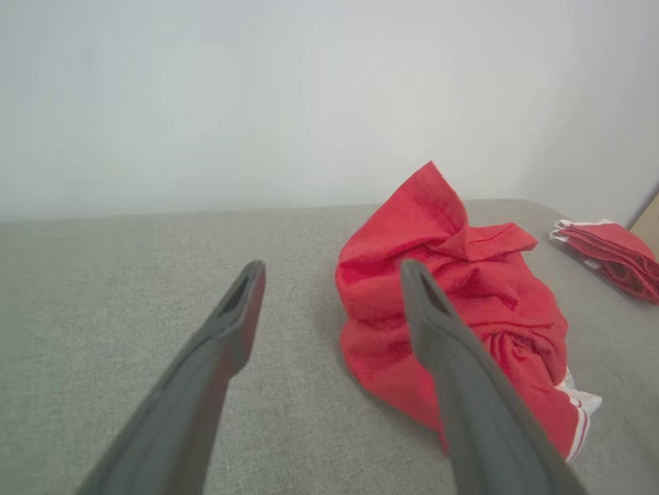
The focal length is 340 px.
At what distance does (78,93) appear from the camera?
1.301 feet

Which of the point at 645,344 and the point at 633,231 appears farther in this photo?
the point at 633,231

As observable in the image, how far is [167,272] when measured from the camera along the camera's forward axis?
28.7cm

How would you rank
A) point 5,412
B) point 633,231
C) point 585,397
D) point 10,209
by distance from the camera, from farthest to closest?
1. point 633,231
2. point 10,209
3. point 585,397
4. point 5,412

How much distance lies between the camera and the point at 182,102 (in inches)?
17.62

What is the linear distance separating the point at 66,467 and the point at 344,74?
0.536m

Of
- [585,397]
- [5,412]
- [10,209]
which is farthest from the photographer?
[10,209]

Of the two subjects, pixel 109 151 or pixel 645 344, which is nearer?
pixel 645 344

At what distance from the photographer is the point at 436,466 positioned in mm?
197

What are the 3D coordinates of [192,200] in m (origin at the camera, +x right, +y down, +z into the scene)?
(-0.218, -0.075, 0.530)

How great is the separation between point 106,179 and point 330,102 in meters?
0.347

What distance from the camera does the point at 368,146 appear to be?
0.597m

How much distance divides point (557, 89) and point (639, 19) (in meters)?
0.213

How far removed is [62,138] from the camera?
0.415m

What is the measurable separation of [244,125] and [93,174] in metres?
0.221

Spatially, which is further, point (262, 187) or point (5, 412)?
point (262, 187)

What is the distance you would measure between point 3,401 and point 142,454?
207mm

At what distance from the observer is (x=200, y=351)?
74 mm

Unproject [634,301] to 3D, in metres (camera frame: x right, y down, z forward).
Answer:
(0.371, 0.065, 0.390)

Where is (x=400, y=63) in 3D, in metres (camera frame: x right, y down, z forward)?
(0.112, -0.290, 0.532)

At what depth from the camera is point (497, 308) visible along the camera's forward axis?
190 mm

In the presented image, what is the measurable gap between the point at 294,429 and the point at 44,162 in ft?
1.542

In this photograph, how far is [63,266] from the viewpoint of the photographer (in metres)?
0.274
